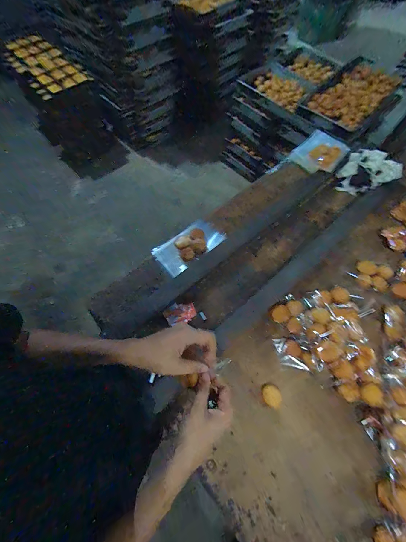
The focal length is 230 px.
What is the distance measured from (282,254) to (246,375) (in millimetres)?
387

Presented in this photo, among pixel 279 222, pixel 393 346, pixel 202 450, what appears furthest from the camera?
pixel 279 222

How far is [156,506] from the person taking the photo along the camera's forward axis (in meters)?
0.322

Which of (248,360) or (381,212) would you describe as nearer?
(248,360)

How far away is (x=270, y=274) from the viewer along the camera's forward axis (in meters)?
0.717

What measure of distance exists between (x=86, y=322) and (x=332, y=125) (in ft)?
5.756

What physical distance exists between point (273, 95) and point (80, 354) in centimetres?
182.9

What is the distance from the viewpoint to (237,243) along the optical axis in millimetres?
763

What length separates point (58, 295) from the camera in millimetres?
625

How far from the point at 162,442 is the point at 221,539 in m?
0.359

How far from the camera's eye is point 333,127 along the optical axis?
143.6 centimetres

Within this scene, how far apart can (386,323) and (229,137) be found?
1577 millimetres

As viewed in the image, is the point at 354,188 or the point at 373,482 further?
the point at 354,188

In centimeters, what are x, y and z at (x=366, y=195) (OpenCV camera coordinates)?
(62.1, -28.9, 87.2)

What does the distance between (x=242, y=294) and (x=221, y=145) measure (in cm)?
149.8

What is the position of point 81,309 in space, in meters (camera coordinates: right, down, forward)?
(-0.348, 0.109, 0.654)

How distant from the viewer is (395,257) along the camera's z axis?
77.2 centimetres

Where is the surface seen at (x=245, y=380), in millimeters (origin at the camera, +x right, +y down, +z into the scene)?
(111, 291, 623)

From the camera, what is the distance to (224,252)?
738mm

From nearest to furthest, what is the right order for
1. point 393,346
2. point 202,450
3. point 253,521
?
1. point 202,450
2. point 253,521
3. point 393,346

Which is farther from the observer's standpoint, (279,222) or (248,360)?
(279,222)

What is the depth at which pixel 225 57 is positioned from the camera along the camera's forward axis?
5.213ft

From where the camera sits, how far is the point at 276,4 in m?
1.717
